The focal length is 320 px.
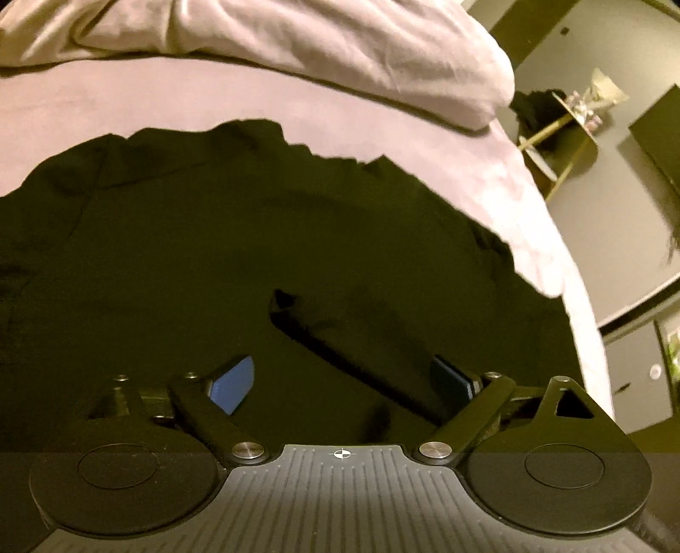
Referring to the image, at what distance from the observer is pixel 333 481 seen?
5.3cm

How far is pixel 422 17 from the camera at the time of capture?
1.223 ft

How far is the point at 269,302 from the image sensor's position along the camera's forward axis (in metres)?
0.184

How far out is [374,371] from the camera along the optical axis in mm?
189

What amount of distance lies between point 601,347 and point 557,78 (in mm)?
2574

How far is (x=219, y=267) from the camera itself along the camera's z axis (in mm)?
180

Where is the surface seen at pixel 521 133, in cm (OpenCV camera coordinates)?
(125.7, -101.5, 176.1)

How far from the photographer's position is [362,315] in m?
0.206

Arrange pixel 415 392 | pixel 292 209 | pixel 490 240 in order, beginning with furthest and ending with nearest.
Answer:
pixel 490 240, pixel 292 209, pixel 415 392

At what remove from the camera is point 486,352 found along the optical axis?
24.1 centimetres

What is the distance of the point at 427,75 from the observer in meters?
0.392

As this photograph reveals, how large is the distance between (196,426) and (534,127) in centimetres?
235.3

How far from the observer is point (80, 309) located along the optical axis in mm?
127

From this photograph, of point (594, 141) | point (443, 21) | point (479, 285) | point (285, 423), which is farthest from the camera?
point (594, 141)

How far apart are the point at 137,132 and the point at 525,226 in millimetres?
496

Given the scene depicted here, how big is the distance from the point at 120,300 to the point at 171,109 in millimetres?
205

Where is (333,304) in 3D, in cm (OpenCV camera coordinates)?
(-0.4, 1.5, 20.0)

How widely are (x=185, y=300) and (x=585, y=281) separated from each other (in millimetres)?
2097

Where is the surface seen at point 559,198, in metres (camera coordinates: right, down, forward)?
(1.520, -0.571, 1.766)

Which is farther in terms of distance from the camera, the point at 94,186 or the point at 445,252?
the point at 445,252

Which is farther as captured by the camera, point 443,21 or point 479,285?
point 443,21

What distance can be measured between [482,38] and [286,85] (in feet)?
1.187

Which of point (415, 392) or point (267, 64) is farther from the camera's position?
point (267, 64)
